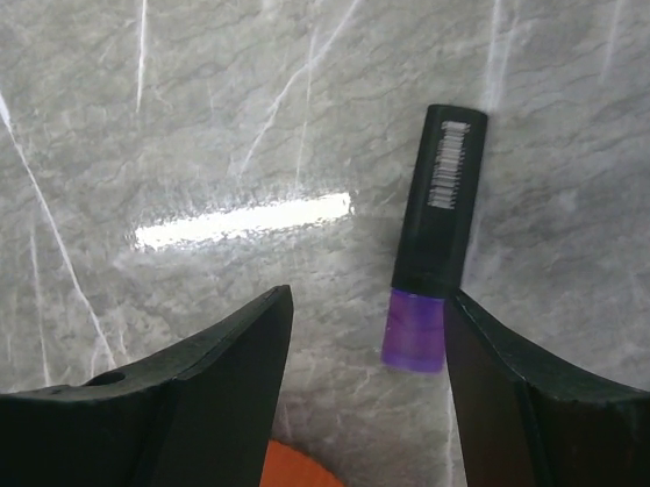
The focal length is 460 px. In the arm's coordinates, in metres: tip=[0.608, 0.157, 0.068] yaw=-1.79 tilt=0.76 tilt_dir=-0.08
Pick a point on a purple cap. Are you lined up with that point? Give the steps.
Purple cap: pixel (414, 331)
Going straight down, the gripper lands at: (384, 272)
Gap right in the picture ~ 0.014 m
Gap up in the picture ~ -0.020 m
Picture right, in the arm's axes = (cos(yaw), sin(yaw)) = (cos(-1.79), sin(-1.79)) = (-0.217, -0.976)
Picture up, in the arm's axes = (-sin(yaw), cos(yaw)) = (0.976, -0.217)
Move = gap right * picture right + gap up * picture up = 0.014 * (-0.217, -0.976) + (-0.020) * (0.976, -0.217) = (-0.023, -0.009) m
New position = tip + move = (0.608, 0.157) + (-0.023, -0.009) = (0.585, 0.148) m
Length of the move = sqrt((-0.023)**2 + (-0.009)**2) = 0.025 m
Lined up (within 0.02 m)? 0.025 >= 0.02, so no
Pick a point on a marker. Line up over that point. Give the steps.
Marker: pixel (427, 273)
Going straight down, the gripper lands at: (384, 272)
Gap right in the picture ~ 0.019 m
Gap up in the picture ~ 0.003 m
Picture right, in the arm's axes = (cos(yaw), sin(yaw)) = (cos(-1.79), sin(-1.79)) = (-0.217, -0.976)
Picture up, in the arm's axes = (-sin(yaw), cos(yaw)) = (0.976, -0.217)
Move = gap right * picture right + gap up * picture up = 0.019 * (-0.217, -0.976) + 0.003 * (0.976, -0.217) = (-0.001, -0.019) m
New position = tip + move = (0.608, 0.157) + (-0.001, -0.019) = (0.607, 0.138) m
Length of the move = sqrt((-0.001)**2 + (-0.019)**2) = 0.019 m
Lined up to begin with (within 0.02 m)? 0.019 < 0.02, so yes
